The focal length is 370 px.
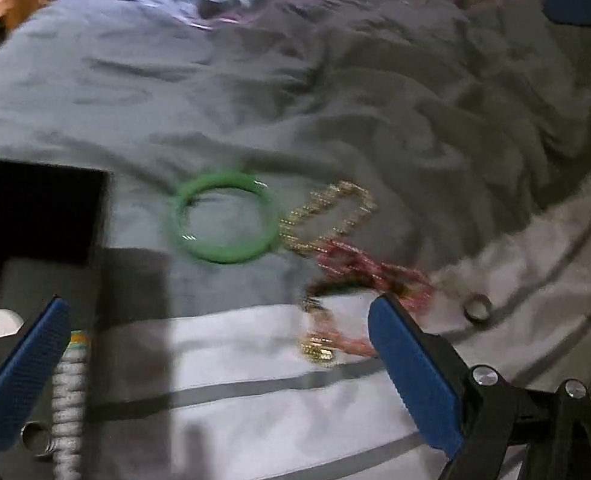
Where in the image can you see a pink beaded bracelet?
(365,274)

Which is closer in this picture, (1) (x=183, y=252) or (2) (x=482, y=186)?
(1) (x=183, y=252)

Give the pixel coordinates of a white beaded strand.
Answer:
(69, 413)

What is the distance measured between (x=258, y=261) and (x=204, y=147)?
103 mm

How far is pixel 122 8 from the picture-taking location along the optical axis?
15.78 inches

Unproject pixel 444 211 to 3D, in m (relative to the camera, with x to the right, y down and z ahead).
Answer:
(0.111, -0.018, 0.260)

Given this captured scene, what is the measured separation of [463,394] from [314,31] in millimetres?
455

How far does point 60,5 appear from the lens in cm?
35.6

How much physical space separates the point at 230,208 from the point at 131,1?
15.72 inches

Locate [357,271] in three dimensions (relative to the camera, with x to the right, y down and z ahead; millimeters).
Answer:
(39, 20, 230)

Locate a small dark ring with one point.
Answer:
[478, 308]

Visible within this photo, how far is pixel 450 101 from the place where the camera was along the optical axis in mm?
322

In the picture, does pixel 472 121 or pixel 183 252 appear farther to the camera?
pixel 472 121

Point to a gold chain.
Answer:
(327, 214)

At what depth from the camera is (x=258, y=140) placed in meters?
0.28

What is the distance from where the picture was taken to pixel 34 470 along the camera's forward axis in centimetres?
11.8

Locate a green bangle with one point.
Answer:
(224, 218)

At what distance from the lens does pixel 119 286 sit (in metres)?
0.20

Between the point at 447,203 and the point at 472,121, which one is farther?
the point at 472,121

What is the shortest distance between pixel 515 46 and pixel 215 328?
1.606ft

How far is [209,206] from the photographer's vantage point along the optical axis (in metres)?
0.25

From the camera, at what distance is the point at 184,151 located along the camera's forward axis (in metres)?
0.27
